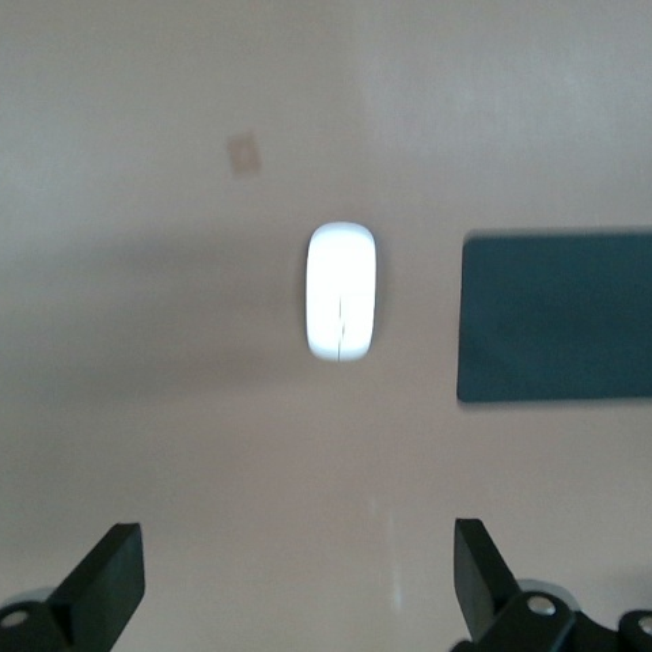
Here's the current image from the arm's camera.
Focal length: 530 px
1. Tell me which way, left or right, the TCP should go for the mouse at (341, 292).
Right.
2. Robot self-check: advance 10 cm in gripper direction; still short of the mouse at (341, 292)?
Yes.
